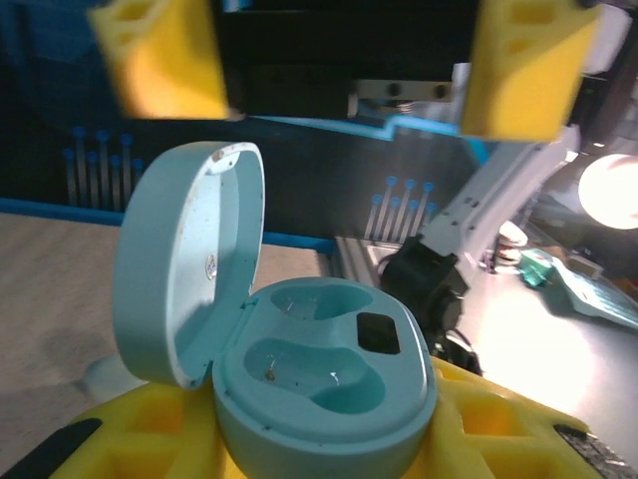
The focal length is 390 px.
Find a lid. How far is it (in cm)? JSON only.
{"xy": [186, 256], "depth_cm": 7.5}
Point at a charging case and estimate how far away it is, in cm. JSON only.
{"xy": [317, 361], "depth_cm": 7.3}
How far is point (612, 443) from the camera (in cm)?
42.5
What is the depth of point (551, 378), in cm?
50.4
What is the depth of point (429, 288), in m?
0.390
